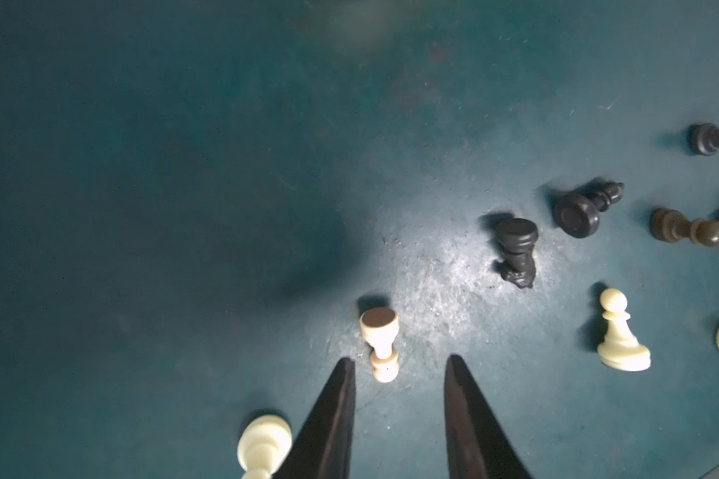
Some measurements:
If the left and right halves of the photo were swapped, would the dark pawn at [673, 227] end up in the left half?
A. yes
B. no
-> A. yes
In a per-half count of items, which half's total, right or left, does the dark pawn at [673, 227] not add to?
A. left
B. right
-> A. left
